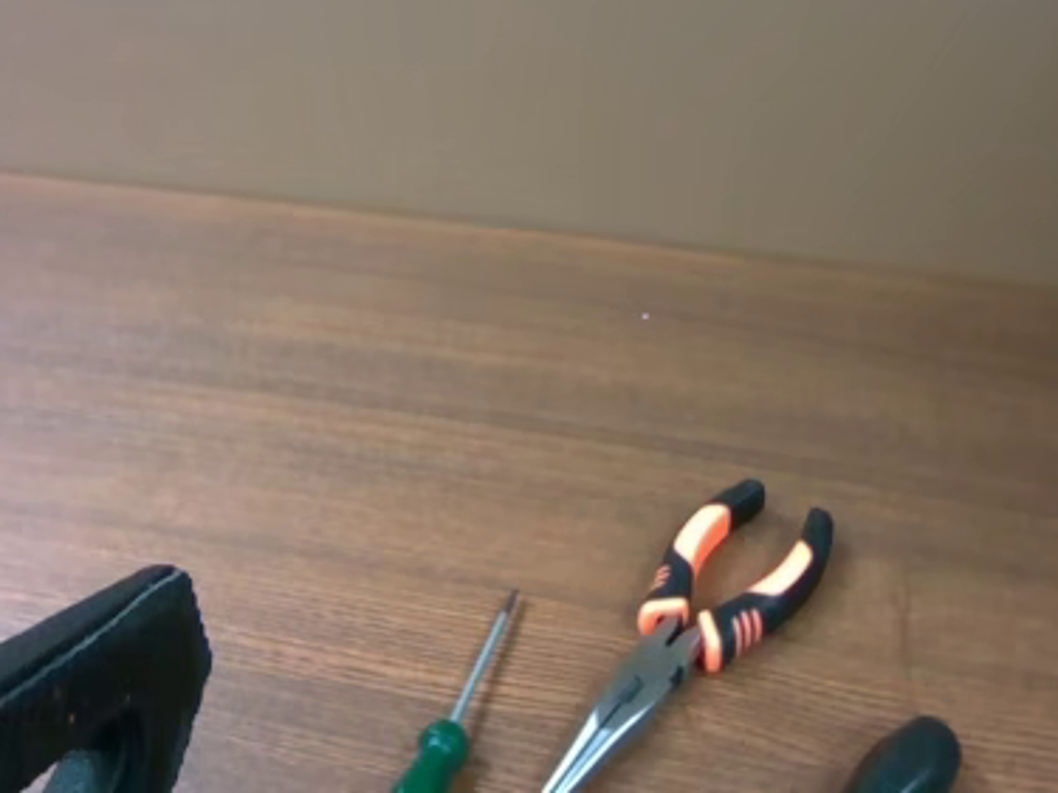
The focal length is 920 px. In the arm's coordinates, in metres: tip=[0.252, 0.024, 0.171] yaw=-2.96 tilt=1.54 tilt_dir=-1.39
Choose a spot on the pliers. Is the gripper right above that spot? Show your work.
Pliers: pixel (712, 625)
Going straight down, the gripper lands: below the image
Error right in the image ≈ 0.035 m
Error up in the image ≈ 0.163 m
Image right, in the arm's axes = (cos(yaw), sin(yaw)) = (cos(-2.96), sin(-2.96)) = (-0.984, -0.181)
Image up, in the arm's axes = (-sin(yaw), cos(yaw)) = (0.181, -0.984)
Move = error right × image right + error up × image up = 0.035 × (-0.984, -0.181) + 0.163 × (0.181, -0.984) = (-0.005, -0.167) m
Goal = tip + move = (0.252, 0.024) + (-0.005, -0.167) = (0.247, -0.143) m
Distance to move = √((-0.005)² + (-0.167)²) = 0.167 m
Lined up (within 0.02 m)? 0.167 ≥ 0.02, so no
